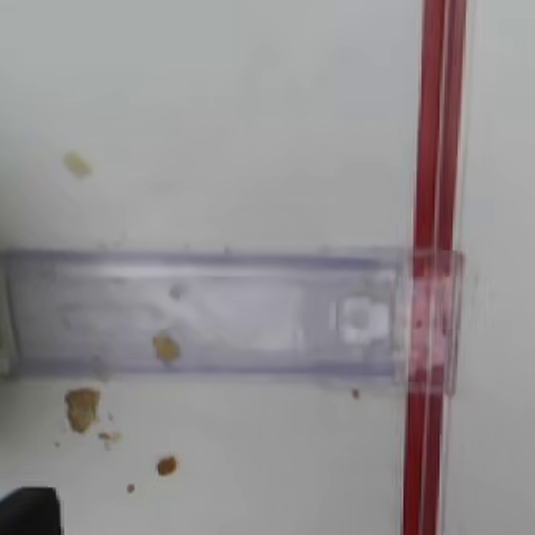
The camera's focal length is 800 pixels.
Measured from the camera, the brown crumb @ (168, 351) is 218 mm away.
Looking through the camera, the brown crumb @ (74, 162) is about 202 mm away.
